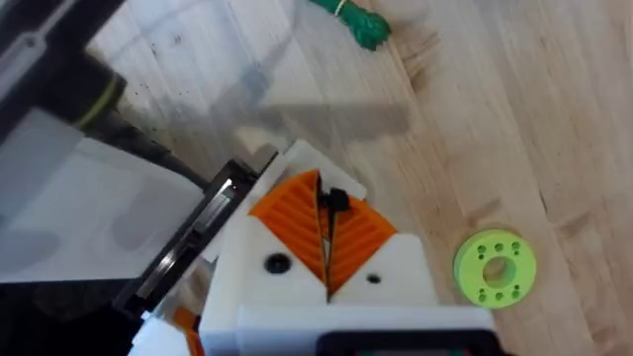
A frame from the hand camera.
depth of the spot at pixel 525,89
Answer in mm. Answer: 389 millimeters
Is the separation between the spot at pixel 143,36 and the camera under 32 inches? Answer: yes
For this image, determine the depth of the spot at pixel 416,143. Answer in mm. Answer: 390 millimeters
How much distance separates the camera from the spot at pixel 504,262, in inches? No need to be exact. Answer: 16 inches
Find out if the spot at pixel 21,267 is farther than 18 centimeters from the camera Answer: no
